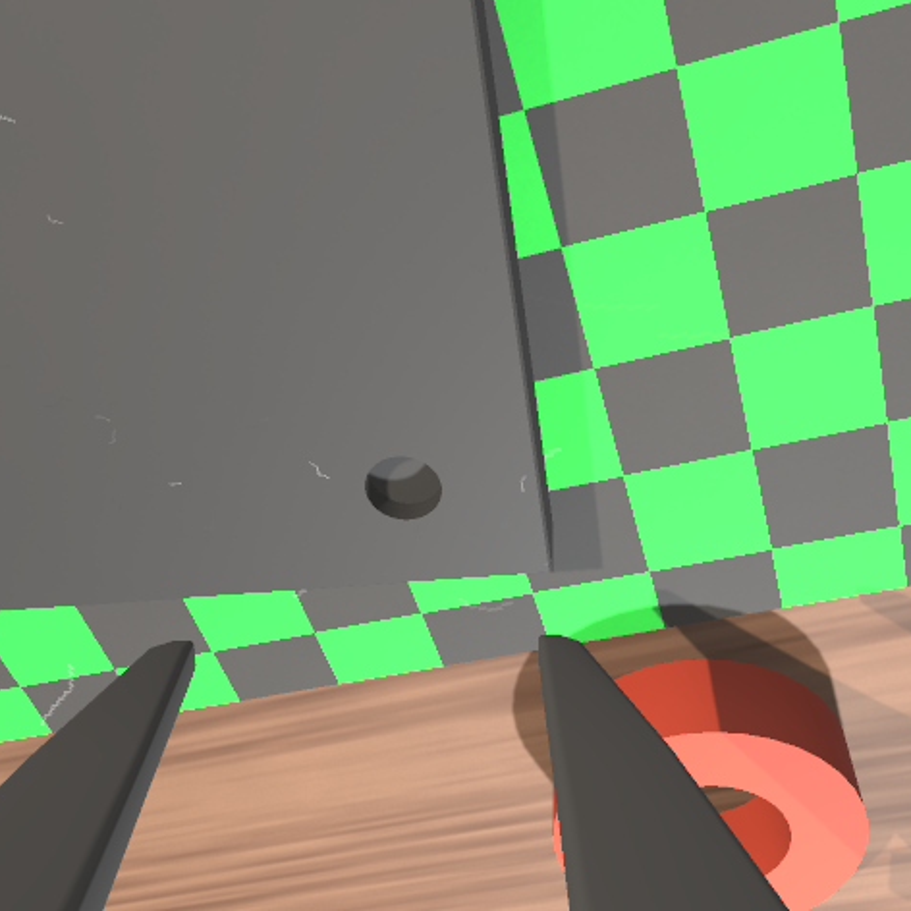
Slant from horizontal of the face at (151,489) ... 0°
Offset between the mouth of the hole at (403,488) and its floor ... 5 mm
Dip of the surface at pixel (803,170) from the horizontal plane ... 0°
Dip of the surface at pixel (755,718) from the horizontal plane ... 90°
